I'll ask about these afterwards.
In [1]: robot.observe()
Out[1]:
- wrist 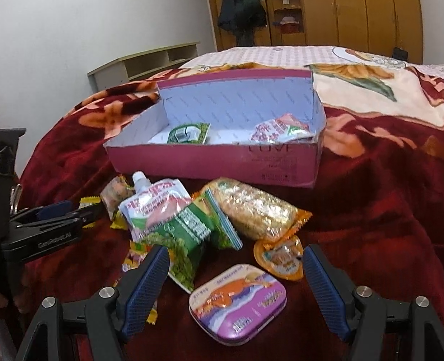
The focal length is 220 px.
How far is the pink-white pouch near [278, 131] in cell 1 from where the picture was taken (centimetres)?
The distance between the camera and the pink-white pouch near [278, 131] in cell 1 comes out to 24.0 cm.

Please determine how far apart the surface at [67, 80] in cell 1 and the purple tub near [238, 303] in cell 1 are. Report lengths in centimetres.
A straight line from the surface at [67, 80] in cell 1 to the purple tub near [238, 303] in cell 1 would be 174.2 cm long.

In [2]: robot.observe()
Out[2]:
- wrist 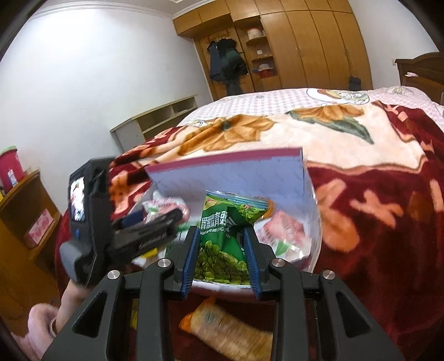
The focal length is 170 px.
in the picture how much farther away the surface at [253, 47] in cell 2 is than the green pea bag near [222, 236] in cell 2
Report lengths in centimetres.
With the green pea bag near [222, 236] in cell 2 set to zero depth, the surface at [253, 47] in cell 2 sits at 218.2 cm.

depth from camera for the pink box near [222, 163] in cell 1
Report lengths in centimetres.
The distance between the camera and the pink box near [222, 163] in cell 1 comes out to 22.2 cm.

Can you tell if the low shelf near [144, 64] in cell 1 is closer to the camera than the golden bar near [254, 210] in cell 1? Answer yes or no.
no

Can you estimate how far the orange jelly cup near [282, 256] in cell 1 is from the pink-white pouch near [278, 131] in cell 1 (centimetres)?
Between the pink-white pouch near [278, 131] in cell 1 and the orange jelly cup near [282, 256] in cell 1, the distance is 14.4 cm.

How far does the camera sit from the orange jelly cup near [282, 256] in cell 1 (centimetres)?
The depth of the orange jelly cup near [282, 256] in cell 1 is 15.2 cm.

